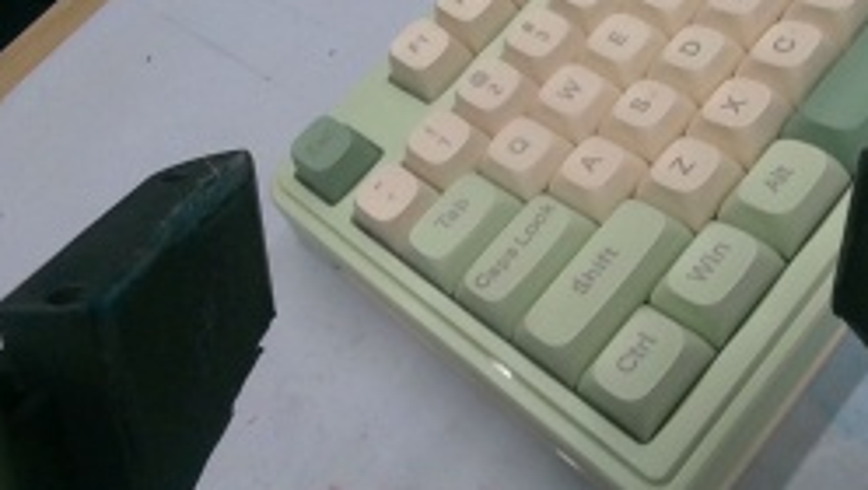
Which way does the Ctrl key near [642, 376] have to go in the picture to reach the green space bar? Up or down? up
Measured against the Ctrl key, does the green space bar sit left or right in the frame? right
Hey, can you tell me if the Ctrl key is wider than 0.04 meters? no
